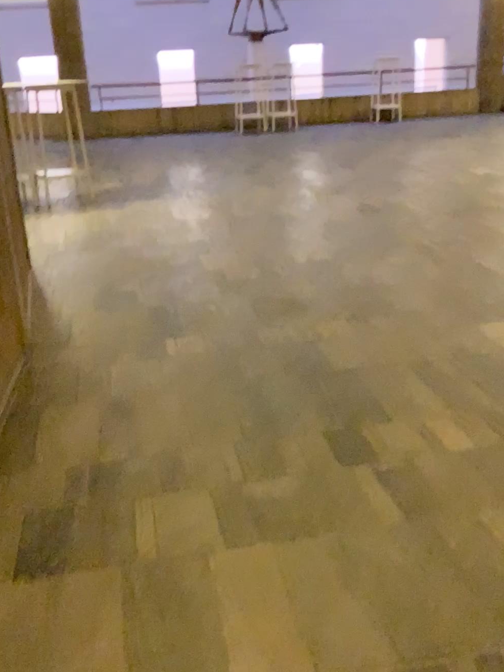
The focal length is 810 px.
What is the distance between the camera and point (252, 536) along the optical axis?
253 cm

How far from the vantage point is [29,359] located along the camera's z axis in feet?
13.6

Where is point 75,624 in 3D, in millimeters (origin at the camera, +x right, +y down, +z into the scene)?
(-476, 778, 2153)

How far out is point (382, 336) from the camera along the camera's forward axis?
419 centimetres

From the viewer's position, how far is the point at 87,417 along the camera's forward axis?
3455mm

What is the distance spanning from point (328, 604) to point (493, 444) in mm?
1151

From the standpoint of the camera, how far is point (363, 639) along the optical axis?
2.02 metres

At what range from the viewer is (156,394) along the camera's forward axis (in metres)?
3.65

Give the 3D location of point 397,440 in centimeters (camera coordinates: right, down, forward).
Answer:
(56, 40, 309)

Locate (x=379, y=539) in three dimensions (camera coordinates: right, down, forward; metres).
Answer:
(0.39, 0.63, 2.46)

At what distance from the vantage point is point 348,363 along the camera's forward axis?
386 centimetres

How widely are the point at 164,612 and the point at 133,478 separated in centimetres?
81

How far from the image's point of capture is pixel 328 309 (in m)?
4.65

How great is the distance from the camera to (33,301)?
195 inches

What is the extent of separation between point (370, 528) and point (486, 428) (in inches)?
33.8
